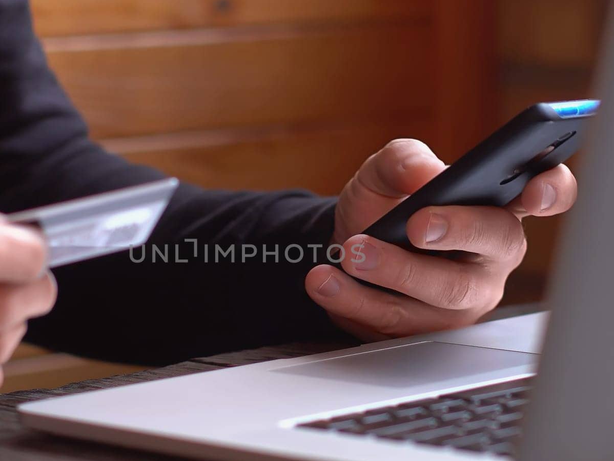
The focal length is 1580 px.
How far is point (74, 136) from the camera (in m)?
1.058
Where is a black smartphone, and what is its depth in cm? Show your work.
Location: (497, 165)
Edges: (372, 236), (597, 105)
Size in pixels = √((597 - 372)² + (236 - 105)²) = 260 px
Actual size ≈ 12.0 cm
Distance = focal length × actual size / size in pixels = 1580 × 12.0 / 260 = 72.9 cm
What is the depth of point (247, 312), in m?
0.899
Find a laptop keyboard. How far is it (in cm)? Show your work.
Location: (445, 419)
Edges: (297, 426), (520, 414)
Size in pixels = √((520 - 297)² + (426 - 414)²) = 223 px
Actual size ≈ 8.3 cm
Distance = focal length × actual size / size in pixels = 1580 × 8.3 / 223 = 58.8 cm
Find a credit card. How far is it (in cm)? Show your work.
Location: (99, 221)
Edges: (12, 222), (167, 202)
Size in pixels = √((167 - 12)² + (222 - 202)²) = 156 px
Actual size ≈ 5.8 cm
Distance = focal length × actual size / size in pixels = 1580 × 5.8 / 156 = 58.7 cm
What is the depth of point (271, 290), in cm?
88.4
